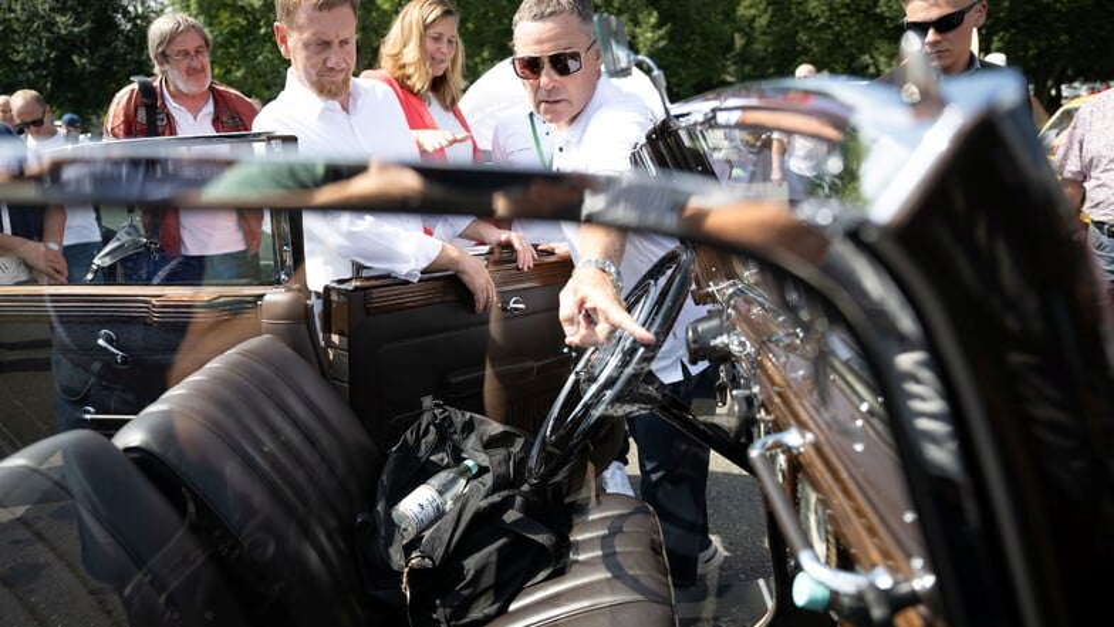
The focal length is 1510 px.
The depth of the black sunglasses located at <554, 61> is 8.9ft.
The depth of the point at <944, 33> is 10.1ft.
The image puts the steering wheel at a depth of 7.4ft.
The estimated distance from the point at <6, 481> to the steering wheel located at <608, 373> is 2.8ft.
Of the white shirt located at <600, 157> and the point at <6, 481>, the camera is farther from the white shirt located at <600, 157>.
